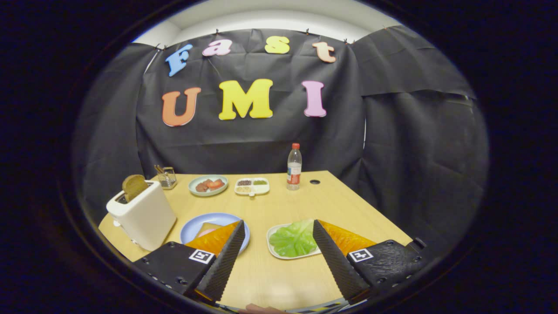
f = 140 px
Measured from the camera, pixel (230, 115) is 32in away.
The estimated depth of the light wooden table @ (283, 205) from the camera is 20in.
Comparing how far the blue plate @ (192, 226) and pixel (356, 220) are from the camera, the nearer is the blue plate @ (192, 226).
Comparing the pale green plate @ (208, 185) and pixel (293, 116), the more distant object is pixel (293, 116).
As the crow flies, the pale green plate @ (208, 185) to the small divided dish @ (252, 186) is 8in.
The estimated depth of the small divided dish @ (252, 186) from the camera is 24in.
